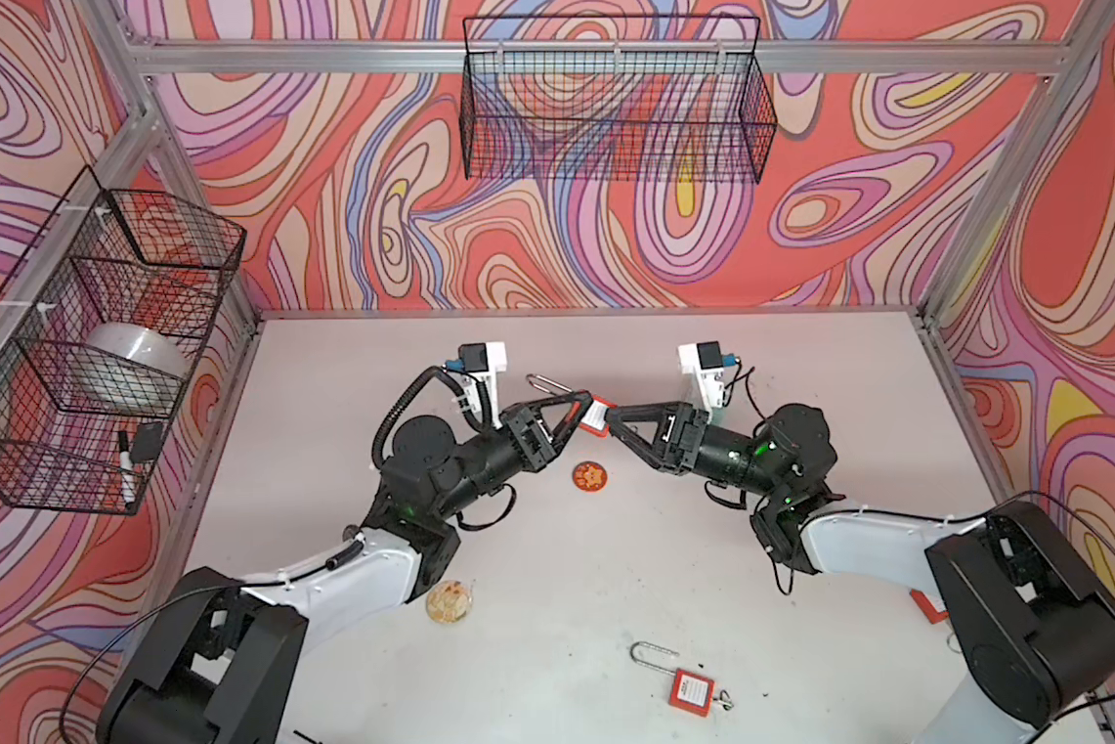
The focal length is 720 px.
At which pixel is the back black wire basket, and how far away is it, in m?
(660, 98), 1.004 m
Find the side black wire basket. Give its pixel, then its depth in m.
(58, 399), 0.750 m
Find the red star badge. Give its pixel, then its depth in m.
(590, 476), 1.023 m
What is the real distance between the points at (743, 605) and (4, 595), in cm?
81.4
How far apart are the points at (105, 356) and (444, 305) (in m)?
0.62
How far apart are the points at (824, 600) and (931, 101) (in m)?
0.71
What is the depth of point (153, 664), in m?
0.45
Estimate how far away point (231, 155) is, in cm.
104.1
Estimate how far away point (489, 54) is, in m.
0.90
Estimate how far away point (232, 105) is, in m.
0.98
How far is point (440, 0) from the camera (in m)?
0.90
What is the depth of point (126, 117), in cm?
93.4
